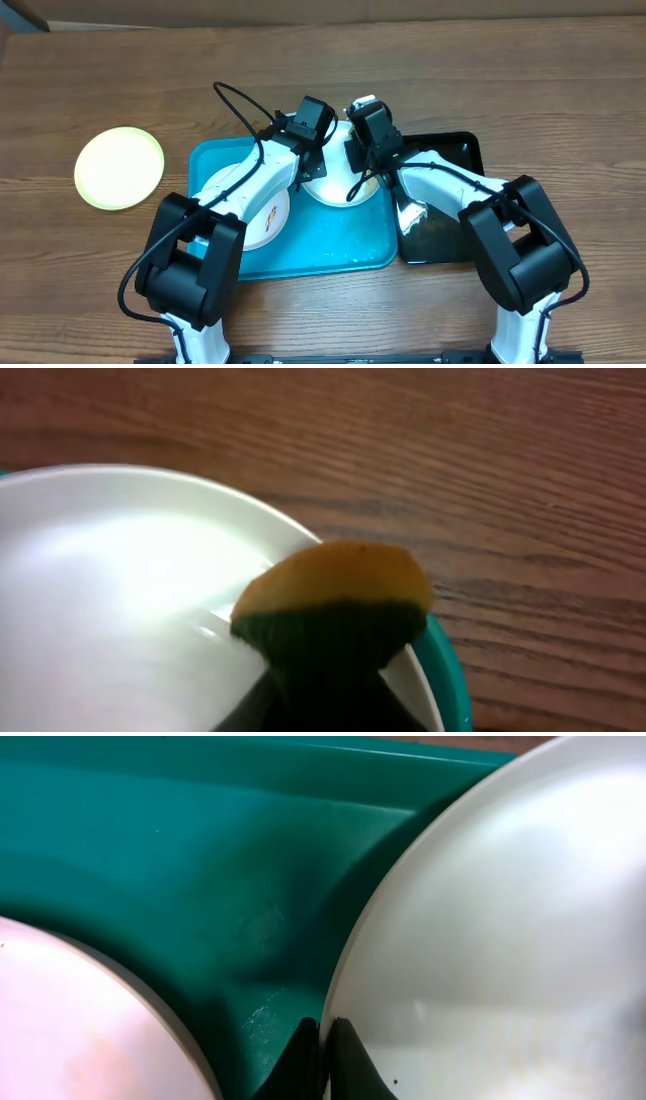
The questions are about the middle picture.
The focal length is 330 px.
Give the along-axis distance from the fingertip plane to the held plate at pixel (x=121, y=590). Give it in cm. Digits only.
1.7
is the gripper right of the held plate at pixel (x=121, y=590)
yep
